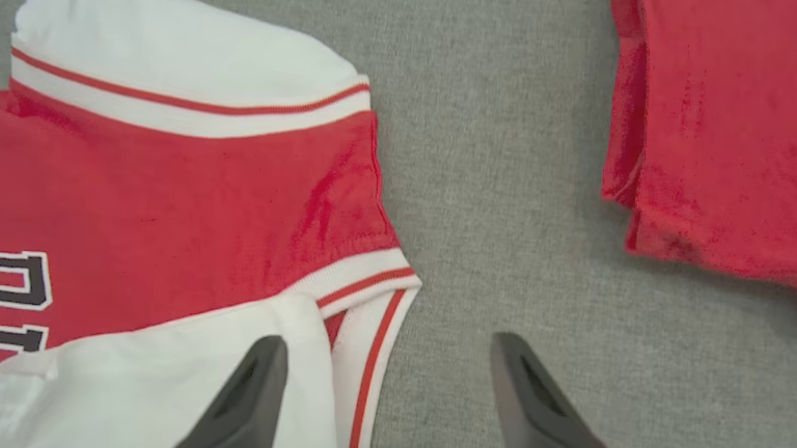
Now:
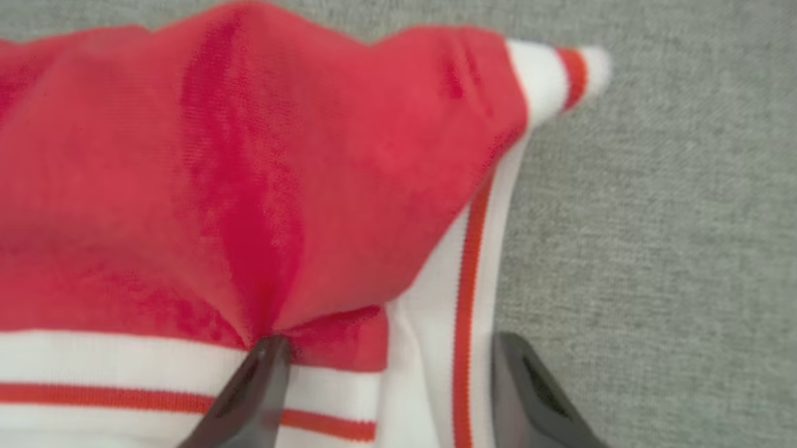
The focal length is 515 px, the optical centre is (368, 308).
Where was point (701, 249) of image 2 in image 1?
[479, 387]
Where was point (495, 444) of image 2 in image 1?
out of view
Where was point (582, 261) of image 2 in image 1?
[417, 392]
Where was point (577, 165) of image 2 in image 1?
[418, 339]
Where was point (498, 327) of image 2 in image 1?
[372, 425]
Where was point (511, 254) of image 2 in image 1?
[381, 386]
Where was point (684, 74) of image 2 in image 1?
[479, 291]
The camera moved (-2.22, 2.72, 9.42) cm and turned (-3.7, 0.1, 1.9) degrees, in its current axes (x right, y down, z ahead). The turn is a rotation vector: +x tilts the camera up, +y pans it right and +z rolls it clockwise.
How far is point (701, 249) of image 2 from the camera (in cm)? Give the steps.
Match in image 1: (479, 387)
Lens distortion: small
With the camera's turn undone = (479, 387) rotated by (3.7, -0.1, -1.9) degrees = (479, 350)
Shift in x = 479 - 701 = -222 px
Pixels from centre = 479 - 368 = 111 px
Depth = (focal length × move right - pixels from centre × move ahead) / shift = (515 × (-2.22) - 111 × 9.42) / (-222) = (-1143.3 - 1045.62) / (-222) = -2188.92 / (-222) = 9.9 cm
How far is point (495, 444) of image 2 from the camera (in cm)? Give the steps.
Match in image 1: out of view, so can't triangulate
Estimated depth ≈ 9.7 cm
